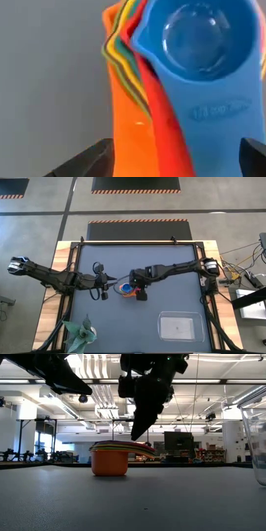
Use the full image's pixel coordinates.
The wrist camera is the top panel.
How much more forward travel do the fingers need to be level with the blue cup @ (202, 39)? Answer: around 0.036 meters
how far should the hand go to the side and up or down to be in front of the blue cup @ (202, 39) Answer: right: 0.010 meters; up: 0.042 meters
